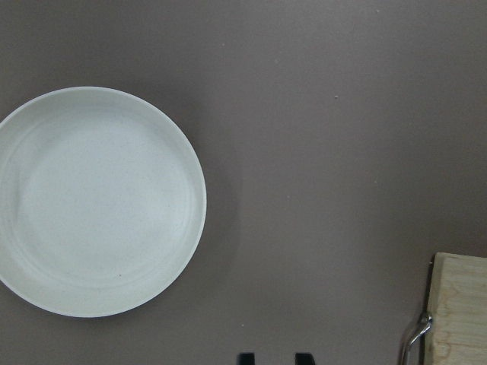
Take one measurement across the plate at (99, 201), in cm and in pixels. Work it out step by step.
True size ≈ 19.7 cm
Edges: (103, 88), (103, 316)
Apparent size = 316 − 88 = 228 px
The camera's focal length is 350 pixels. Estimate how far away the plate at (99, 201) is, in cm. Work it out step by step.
Distance = focal length × true size / apparent size = 350 × 19.7 / 228 = 30.2 cm
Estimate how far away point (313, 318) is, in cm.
34.5
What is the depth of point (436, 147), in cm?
35.4
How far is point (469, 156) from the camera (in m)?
0.356
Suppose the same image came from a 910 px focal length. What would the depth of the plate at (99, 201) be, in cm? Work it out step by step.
Distance = focal length × true size / apparent size = 910 × 19.7 / 228 = 78.6 cm
